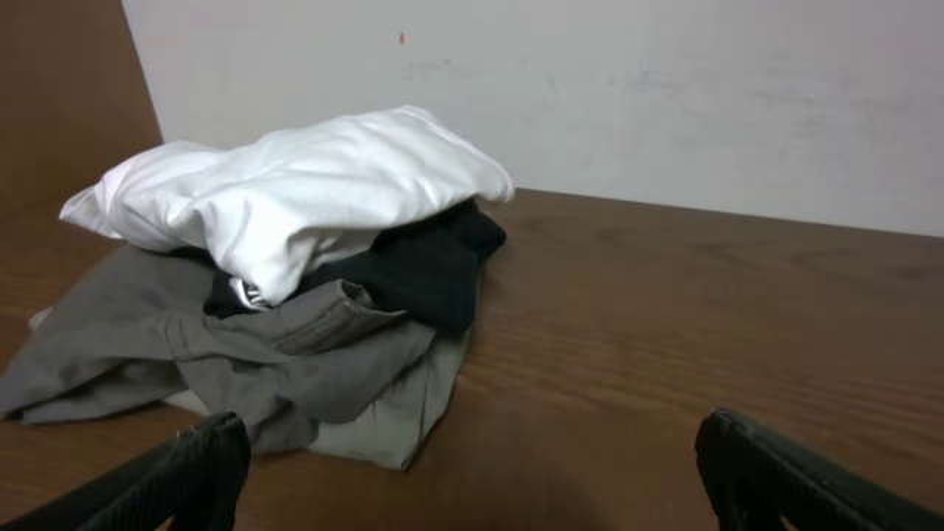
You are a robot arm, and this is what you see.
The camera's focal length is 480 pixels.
Can you tell me the distance from the gripper's fingers to the grey garment seen at 289,366? About 17.7 cm
